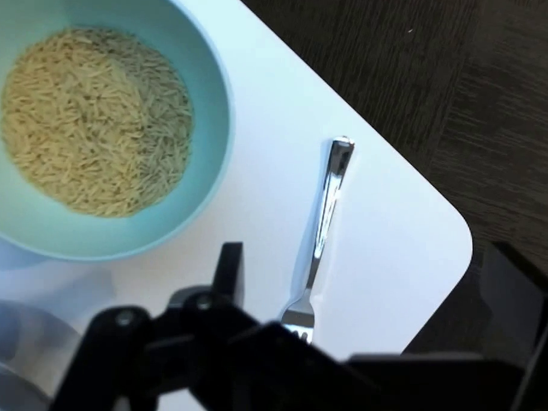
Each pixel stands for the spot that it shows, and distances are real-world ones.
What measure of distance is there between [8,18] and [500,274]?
0.259 m

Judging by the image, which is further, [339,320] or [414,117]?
[414,117]

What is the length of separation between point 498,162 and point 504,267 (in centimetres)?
103.3

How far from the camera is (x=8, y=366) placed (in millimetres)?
207

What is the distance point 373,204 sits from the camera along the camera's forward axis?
1.040ft

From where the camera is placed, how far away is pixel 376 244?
322mm

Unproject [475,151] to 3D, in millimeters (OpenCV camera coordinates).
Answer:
(478, -128, 1044)

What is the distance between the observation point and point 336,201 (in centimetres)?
31.0

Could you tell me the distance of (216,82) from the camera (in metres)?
0.231

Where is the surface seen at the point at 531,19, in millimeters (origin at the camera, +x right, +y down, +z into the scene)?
(601, -434, 1029)

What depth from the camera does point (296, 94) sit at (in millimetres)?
297

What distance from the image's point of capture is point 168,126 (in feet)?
0.891

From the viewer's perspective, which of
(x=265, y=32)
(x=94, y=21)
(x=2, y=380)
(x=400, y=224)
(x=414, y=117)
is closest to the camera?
(x=2, y=380)

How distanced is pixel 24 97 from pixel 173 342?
0.207m

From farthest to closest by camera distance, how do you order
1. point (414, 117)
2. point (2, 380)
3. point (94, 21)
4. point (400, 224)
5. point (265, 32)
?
point (414, 117), point (400, 224), point (265, 32), point (94, 21), point (2, 380)

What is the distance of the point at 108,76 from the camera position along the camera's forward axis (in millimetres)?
258

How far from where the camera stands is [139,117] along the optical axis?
26.5 centimetres

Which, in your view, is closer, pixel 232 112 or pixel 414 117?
pixel 232 112

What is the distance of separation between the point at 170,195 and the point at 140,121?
0.157ft

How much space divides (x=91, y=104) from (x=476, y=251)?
3.425 feet

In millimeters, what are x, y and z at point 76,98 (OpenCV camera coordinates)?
(-115, -63, 259)

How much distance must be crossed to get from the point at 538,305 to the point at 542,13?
3.823 feet

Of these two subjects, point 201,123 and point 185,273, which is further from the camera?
point 185,273
